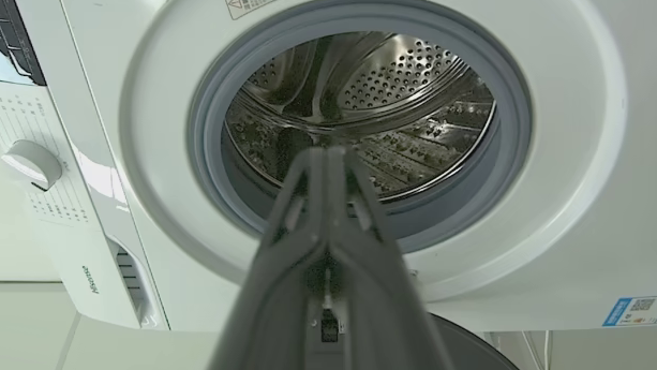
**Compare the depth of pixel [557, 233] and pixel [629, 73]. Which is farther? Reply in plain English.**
Of pixel [557, 233] and pixel [629, 73], the camera is farther from pixel [557, 233].

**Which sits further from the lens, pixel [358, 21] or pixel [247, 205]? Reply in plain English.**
Of pixel [247, 205] and pixel [358, 21], the more remote from the camera is pixel [247, 205].

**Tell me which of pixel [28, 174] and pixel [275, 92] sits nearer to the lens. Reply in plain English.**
Weighing pixel [28, 174] against pixel [275, 92] for camera distance, the nearer is pixel [28, 174].

